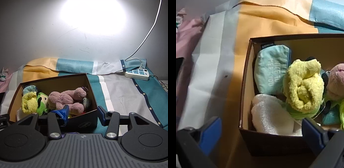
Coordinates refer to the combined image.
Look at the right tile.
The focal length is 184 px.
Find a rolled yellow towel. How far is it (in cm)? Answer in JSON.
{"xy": [305, 89], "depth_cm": 24.9}
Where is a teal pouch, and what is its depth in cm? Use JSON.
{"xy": [270, 72], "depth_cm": 37.8}
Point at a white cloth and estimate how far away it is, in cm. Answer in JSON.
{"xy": [273, 119], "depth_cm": 27.3}
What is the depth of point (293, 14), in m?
0.531
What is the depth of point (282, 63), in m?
0.375
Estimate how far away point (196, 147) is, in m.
0.080
